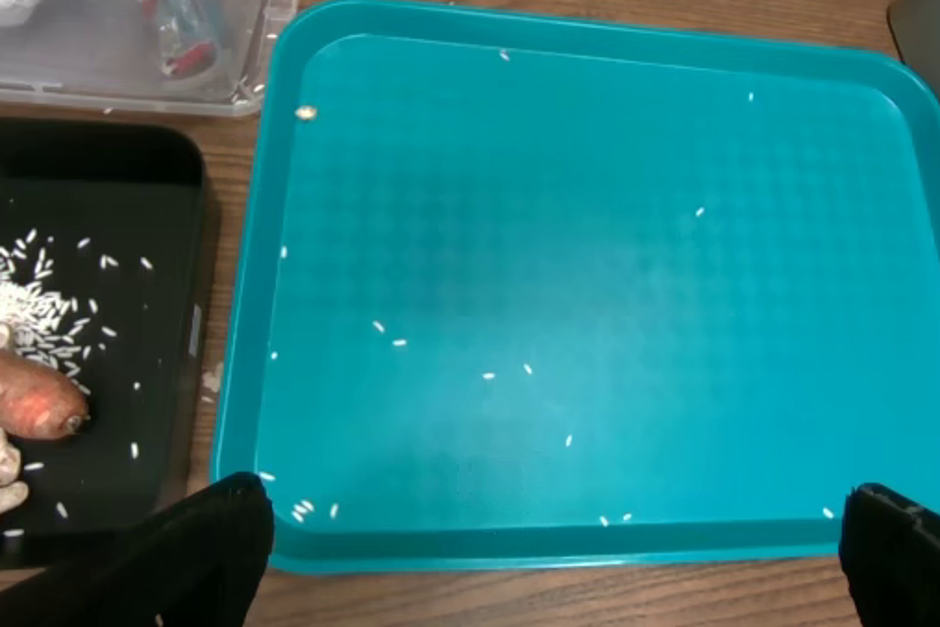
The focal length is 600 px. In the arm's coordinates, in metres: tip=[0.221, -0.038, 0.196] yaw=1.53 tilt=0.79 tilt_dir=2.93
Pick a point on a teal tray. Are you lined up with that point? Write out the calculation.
Teal tray: at (637, 213)
Spot straight below the gripper: (480, 498)
Error right in the picture ≈ 0.082 m
Error up in the picture ≈ 0.155 m
Picture right, in the arm's axes = (cos(yaw), sin(yaw)) = (cos(1.53), sin(1.53)) = (0.041, 0.999)
Picture up, in the arm's axes = (-sin(yaw), cos(yaw)) = (-0.999, 0.041)
Move = error right · picture right + error up · picture up = 0.082 · (0.041, 0.999) + 0.155 · (-0.999, 0.041) = (-0.151, 0.088) m
New position = tip + move = (0.221, -0.038) + (-0.151, 0.088) = (0.070, 0.050) m
Distance to move = √((-0.151)² + 0.088²) = 0.175 m
Lined up (within 0.02 m)? 0.175 ≥ 0.02, so no
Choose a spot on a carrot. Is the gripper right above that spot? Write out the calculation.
Carrot: at (21, 394)
Spot straight below the gripper: (480, 498)
Error right in the picture ≈ -0.190 m
Error up in the picture ≈ 0.038 m
Picture right, in the arm's axes = (cos(yaw), sin(yaw)) = (cos(1.53), sin(1.53)) = (0.041, 0.999)
Picture up, in the arm's axes = (-sin(yaw), cos(yaw)) = (-0.999, 0.041)
Move = error right · picture right + error up · picture up = -0.190 · (0.041, 0.999) + 0.038 · (-0.999, 0.041) = (-0.046, -0.188) m
New position = tip + move = (0.221, -0.038) + (-0.046, -0.188) = (0.175, -0.226) m
Distance to move = √((-0.046)² + (-0.188)²) = 0.194 m
Lined up (within 0.02 m)? 0.194 ≥ 0.02, so no
